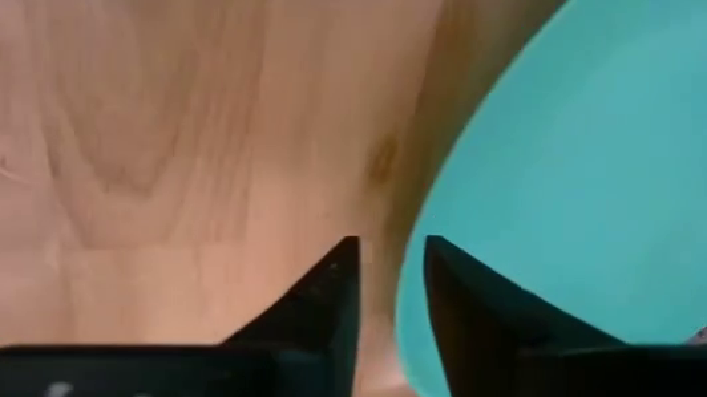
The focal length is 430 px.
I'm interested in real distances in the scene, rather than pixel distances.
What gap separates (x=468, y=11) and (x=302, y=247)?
3.47 inches

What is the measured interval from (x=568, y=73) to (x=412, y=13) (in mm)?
54

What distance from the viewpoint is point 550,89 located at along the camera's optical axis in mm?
133

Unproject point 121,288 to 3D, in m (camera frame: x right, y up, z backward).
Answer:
(-0.068, -0.027, -0.126)

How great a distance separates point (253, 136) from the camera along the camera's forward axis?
11.7 cm

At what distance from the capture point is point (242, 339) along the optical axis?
61mm

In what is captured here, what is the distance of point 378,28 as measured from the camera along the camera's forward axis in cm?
11.5

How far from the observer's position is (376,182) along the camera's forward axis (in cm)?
14.1

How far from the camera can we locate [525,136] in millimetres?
139

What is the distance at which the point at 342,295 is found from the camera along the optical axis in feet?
0.242

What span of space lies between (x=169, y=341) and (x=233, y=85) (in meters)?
0.089

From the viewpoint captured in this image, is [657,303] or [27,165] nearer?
[27,165]

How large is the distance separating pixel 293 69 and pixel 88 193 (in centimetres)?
6.1

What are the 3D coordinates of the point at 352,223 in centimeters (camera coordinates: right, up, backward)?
(0.0, -0.8, -14.6)

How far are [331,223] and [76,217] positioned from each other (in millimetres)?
72

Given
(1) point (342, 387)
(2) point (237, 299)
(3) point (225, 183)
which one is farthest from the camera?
(2) point (237, 299)

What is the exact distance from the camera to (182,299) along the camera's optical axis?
136mm

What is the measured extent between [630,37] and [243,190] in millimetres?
128

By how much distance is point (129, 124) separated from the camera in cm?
10.3

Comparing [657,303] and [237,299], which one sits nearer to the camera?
[237,299]

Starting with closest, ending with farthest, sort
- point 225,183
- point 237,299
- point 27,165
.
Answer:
point 27,165 < point 225,183 < point 237,299

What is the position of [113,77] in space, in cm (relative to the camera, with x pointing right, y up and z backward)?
(-5.5, 2.8, -9.7)

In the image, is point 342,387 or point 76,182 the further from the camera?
point 76,182
